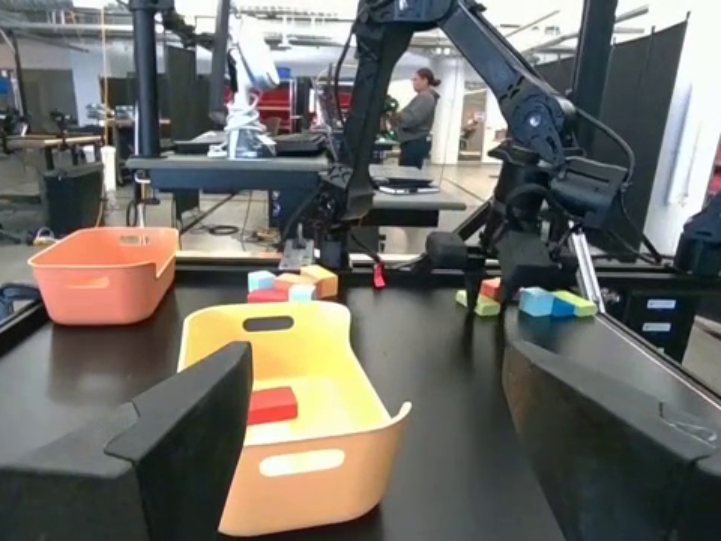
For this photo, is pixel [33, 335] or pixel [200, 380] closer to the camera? Pixel [200, 380].
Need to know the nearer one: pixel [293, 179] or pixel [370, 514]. Pixel [370, 514].
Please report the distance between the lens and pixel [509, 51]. ~56.3 cm.
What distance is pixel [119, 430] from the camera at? ~6.3 cm.
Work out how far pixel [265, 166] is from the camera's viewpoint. ~106.6 cm.
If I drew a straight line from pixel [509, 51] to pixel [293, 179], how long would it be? ~58.2 cm.
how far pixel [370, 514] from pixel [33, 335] ~45.4 cm.
